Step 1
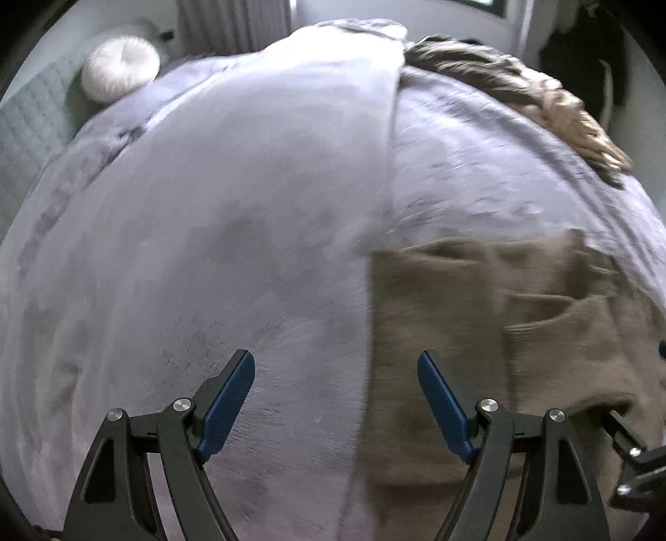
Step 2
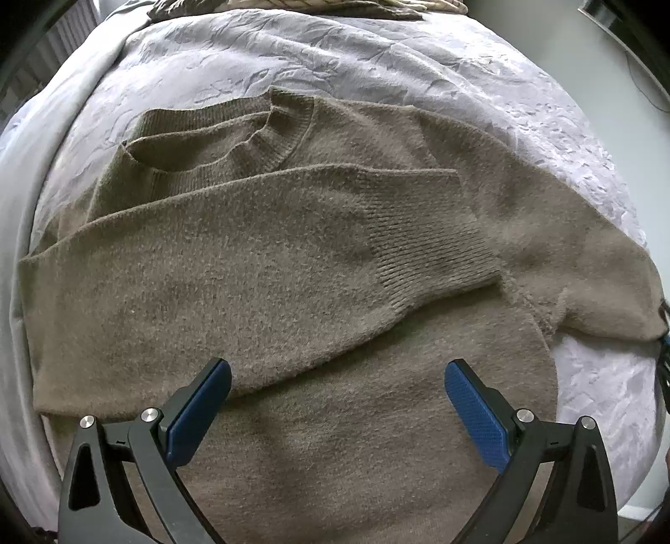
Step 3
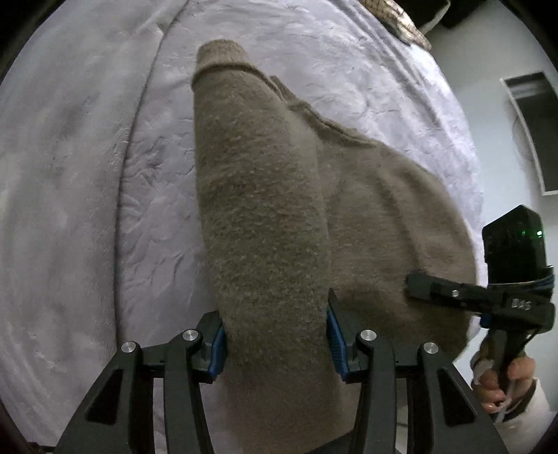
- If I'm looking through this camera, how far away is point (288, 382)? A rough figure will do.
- 9 cm
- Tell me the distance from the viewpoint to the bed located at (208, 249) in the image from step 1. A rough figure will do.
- 17 cm
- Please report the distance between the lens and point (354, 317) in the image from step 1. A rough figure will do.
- 16 cm
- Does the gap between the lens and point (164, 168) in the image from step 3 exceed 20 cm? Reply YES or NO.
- NO
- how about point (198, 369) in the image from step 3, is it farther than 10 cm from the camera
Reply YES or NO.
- NO
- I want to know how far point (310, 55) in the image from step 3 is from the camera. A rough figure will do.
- 19 cm
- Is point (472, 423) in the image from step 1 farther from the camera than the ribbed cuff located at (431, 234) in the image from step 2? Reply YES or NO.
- NO
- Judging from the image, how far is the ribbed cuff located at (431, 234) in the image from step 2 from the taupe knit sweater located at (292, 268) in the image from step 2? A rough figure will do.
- 8 cm
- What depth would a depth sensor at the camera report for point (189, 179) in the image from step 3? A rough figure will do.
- 13 cm
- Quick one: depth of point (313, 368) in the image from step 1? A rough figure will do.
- 14 cm
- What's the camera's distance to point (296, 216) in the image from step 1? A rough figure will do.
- 19 cm
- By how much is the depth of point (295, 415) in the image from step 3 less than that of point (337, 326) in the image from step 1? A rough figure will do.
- 7 cm
